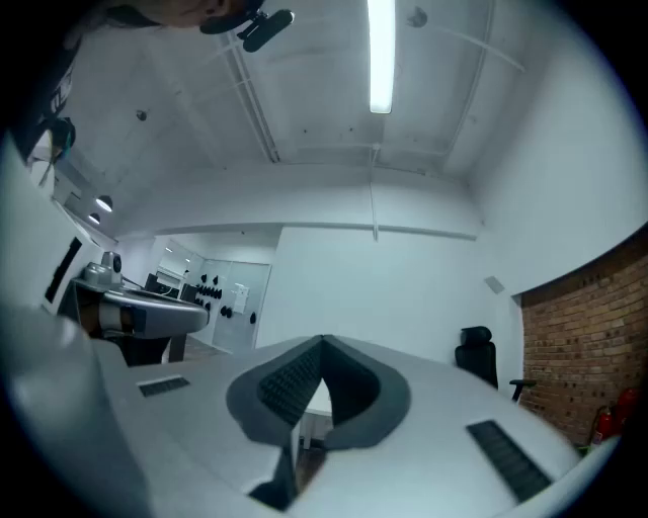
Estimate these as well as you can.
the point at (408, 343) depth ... 3.6 feet
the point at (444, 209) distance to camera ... 5.0 feet
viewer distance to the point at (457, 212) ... 4.9 feet
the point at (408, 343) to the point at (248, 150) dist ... 11.6 feet
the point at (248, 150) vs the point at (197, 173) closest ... the point at (248, 150)
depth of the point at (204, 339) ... 9.5 feet
